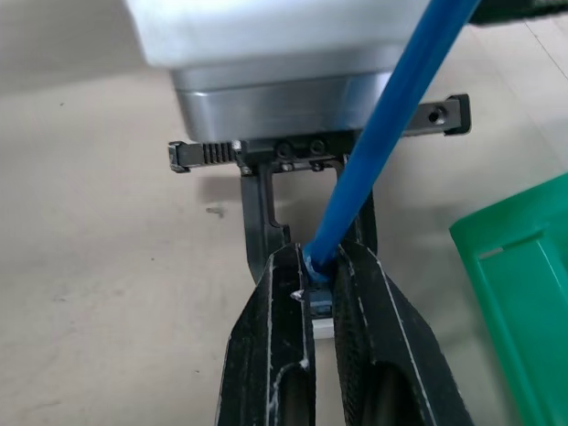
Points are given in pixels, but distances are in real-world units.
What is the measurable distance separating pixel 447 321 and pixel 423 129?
7.1cm

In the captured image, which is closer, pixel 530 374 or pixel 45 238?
pixel 530 374

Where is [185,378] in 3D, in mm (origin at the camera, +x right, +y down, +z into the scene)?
(-35, 59, 128)

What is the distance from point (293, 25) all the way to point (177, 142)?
8.3cm

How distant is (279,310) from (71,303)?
109mm

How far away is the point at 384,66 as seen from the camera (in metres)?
0.075

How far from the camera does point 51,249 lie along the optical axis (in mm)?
146

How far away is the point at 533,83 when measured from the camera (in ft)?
0.625

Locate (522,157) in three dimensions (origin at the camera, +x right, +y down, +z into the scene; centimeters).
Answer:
(11.3, -2.6, 16.9)

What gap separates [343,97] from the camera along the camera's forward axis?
0.082 meters

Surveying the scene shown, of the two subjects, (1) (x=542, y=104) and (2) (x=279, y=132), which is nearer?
(2) (x=279, y=132)

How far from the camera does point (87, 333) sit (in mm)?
133

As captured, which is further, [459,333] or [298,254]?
[459,333]

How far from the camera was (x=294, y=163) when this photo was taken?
4.70 inches

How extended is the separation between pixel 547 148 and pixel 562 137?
0.038 ft

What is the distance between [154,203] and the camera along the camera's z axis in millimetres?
155

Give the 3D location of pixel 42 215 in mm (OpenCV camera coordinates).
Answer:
(-103, 1, 152)

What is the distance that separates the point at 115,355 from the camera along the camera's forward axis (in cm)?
13.0

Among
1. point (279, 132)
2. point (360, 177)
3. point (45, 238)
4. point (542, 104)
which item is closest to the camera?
point (360, 177)

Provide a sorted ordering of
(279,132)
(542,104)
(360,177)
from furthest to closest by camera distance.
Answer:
1. (542,104)
2. (279,132)
3. (360,177)

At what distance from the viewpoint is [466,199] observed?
156 mm

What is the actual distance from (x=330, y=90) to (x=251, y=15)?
0.98 inches
